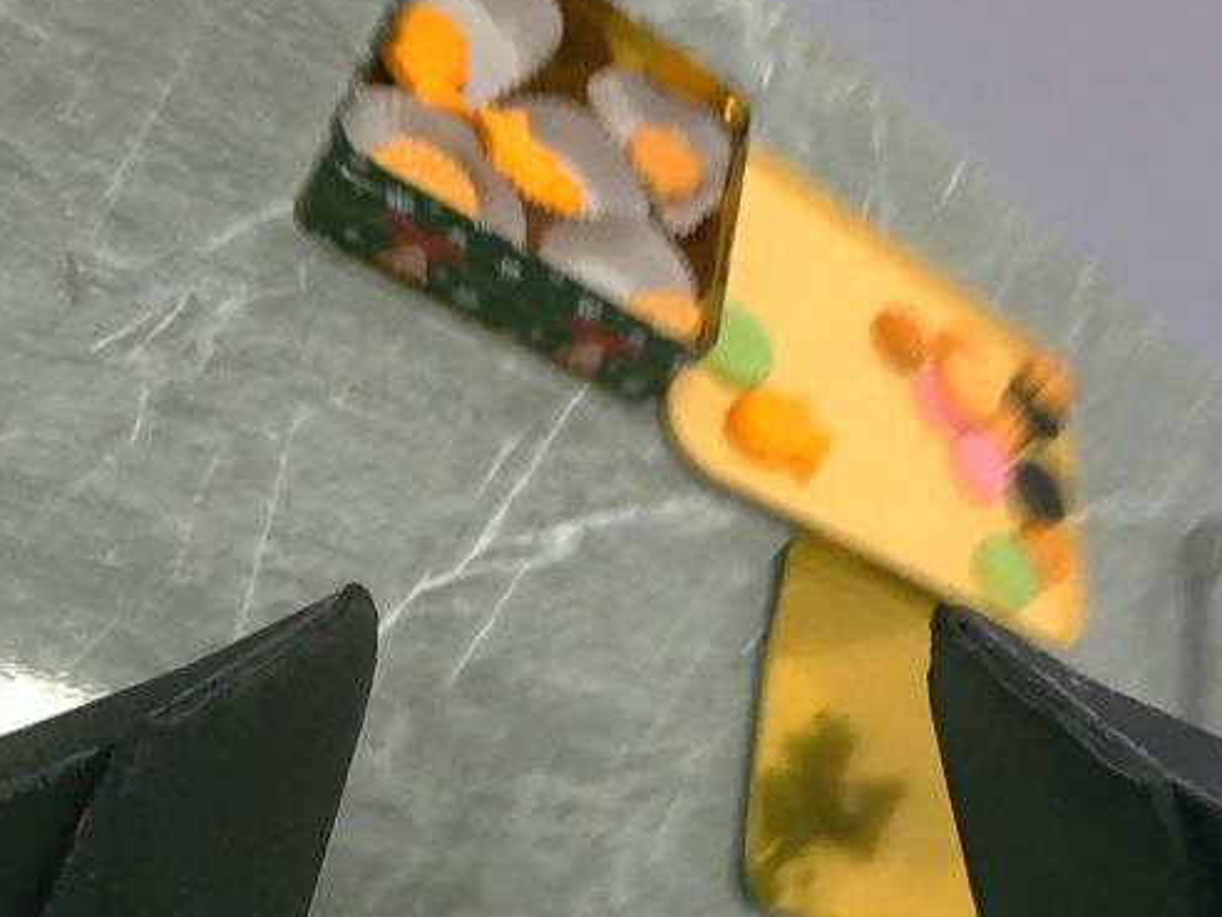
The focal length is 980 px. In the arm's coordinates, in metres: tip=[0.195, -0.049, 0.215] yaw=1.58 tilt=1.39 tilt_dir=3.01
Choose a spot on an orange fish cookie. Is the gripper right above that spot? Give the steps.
Orange fish cookie: at (522, 157)
Spot straight below the gripper: (267, 798)
Error right in the picture ≈ 0.047 m
Error up in the picture ≈ 0.274 m
Picture right, in the arm's axes = (cos(yaw), sin(yaw)) = (cos(1.58), sin(1.58)) = (-0.009, 1.000)
Picture up, in the arm's axes = (-sin(yaw), cos(yaw)) = (-1.000, -0.009)
Move = error right · picture right + error up · picture up = 0.047 · (-0.009, 1.000) + 0.274 · (-1.000, -0.009) = (-0.274, 0.045) m
New position = tip + move = (0.195, -0.049) + (-0.274, 0.045) = (-0.079, -0.004) m
Length of the move = √((-0.274)² + 0.045²) = 0.278 m
Lined up (within 0.02 m)? 0.278 ≥ 0.02, so no
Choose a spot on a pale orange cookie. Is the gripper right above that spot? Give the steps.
Pale orange cookie: at (666, 157)
Spot straight below the gripper: (267, 798)
Error right in the picture ≈ 0.123 m
Error up in the picture ≈ 0.323 m
Picture right, in the arm's axes = (cos(yaw), sin(yaw)) = (cos(1.58), sin(1.58)) = (-0.009, 1.000)
Picture up, in the arm's axes = (-sin(yaw), cos(yaw)) = (-1.000, -0.009)
Move = error right · picture right + error up · picture up = 0.123 · (-0.009, 1.000) + 0.323 · (-1.000, -0.009) = (-0.324, 0.120) m
New position = tip + move = (0.195, -0.049) + (-0.324, 0.120) = (-0.129, 0.071) m
Length of the move = √((-0.324)² + 0.120²) = 0.346 m
Lined up (within 0.02 m)? 0.346 ≥ 0.02, so no
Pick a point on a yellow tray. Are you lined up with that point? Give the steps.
Yellow tray: at (853, 848)
Spot straight below the gripper: (267, 798)
Error right in the picture ≈ 0.249 m
Error up in the picture ≈ 0.006 m (measured in the arm's xy plane; from this camera angle, the point appears below the landing spot)
Picture right, in the arm's axes = (cos(yaw), sin(yaw)) = (cos(1.58), sin(1.58)) = (-0.009, 1.000)
Picture up, in the arm's axes = (-sin(yaw), cos(yaw)) = (-1.000, -0.009)
Move = error right · picture right + error up · picture up = 0.249 · (-0.009, 1.000) + 0.006 · (-1.000, -0.009) = (-0.008, 0.249) m
New position = tip + move = (0.195, -0.049) + (-0.008, 0.249) = (0.187, 0.200) m
Length of the move = √((-0.008)² + 0.249²) = 0.249 m
Lined up (within 0.02 m)? 0.249 ≥ 0.02, so no
